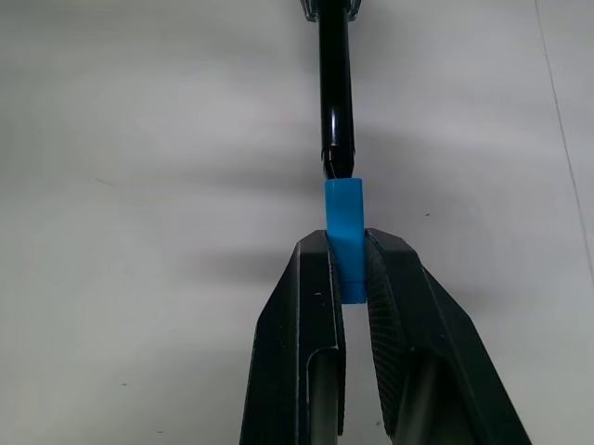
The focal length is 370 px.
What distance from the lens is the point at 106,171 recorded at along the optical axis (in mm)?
162

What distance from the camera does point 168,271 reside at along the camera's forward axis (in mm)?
156

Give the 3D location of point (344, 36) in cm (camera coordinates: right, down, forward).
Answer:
(1.6, -5.7, 11.2)

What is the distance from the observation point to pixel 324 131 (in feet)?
0.345

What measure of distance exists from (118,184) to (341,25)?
0.373 ft

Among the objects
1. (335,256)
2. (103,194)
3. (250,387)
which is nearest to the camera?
(250,387)

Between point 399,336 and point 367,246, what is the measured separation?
0.031m

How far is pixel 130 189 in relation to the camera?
162 mm

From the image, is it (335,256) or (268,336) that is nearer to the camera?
(268,336)

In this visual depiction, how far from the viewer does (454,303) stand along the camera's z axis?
68mm

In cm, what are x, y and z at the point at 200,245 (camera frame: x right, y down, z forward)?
(-4.0, 1.0, 16.1)

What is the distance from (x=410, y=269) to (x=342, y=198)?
0.096ft

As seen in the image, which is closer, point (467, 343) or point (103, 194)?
point (467, 343)

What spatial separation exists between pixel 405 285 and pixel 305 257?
0.068ft

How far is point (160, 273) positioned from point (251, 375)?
0.109 metres

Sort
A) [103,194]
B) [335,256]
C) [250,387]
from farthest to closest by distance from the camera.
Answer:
[103,194] → [335,256] → [250,387]

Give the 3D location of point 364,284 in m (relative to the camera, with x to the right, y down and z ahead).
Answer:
(0.018, 0.016, 0.092)

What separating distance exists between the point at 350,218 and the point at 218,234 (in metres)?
0.084

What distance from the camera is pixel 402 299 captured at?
2.62 inches

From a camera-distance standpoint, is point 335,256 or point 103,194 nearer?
point 335,256

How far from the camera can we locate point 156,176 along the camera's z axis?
166 millimetres

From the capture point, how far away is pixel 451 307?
0.068m

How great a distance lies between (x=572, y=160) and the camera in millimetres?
207
